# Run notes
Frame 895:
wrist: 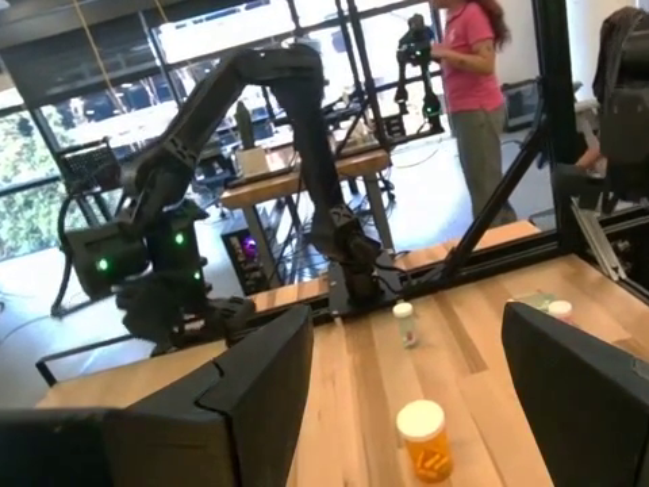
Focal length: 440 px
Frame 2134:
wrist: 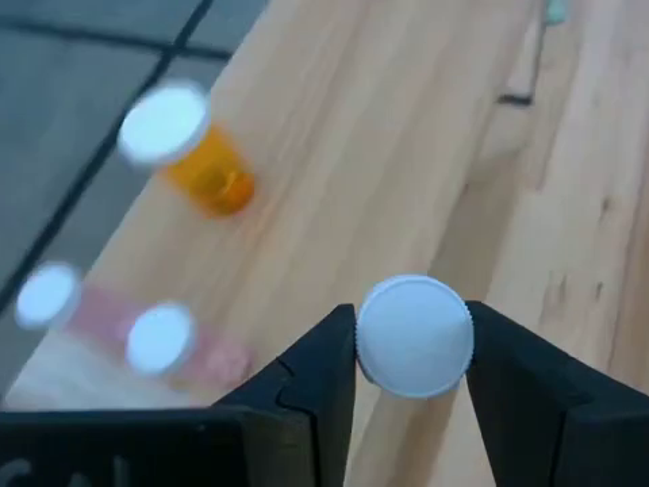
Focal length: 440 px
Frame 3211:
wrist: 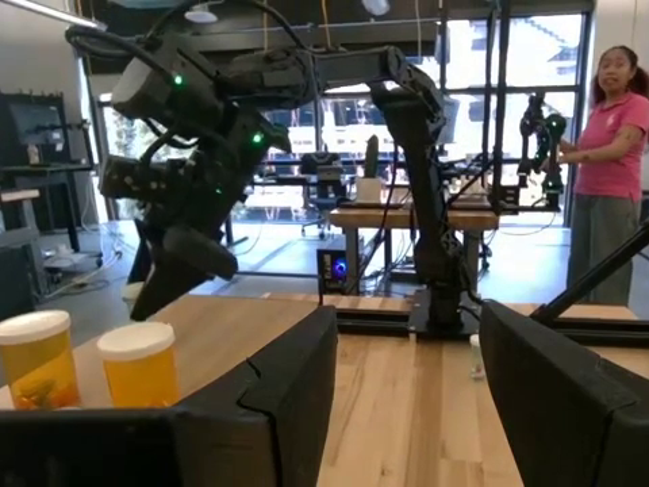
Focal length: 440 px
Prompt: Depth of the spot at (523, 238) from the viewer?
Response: 4.20 meters

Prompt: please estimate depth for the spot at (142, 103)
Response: 0.35 meters

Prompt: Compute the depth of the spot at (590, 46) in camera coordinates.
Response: 3.44 meters

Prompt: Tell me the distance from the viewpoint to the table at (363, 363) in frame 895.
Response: 0.61 meters

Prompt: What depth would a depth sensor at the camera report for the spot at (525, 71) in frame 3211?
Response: 3.63 meters

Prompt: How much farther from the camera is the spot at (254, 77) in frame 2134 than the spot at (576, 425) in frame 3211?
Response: 0.26 meters

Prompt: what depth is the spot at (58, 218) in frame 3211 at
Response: 4.02 meters

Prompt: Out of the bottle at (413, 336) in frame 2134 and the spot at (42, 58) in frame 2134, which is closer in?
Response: the bottle at (413, 336) in frame 2134

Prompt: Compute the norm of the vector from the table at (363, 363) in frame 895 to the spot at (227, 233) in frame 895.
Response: 2.20 meters

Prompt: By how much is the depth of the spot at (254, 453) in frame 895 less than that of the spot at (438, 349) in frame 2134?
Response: 0.02 meters

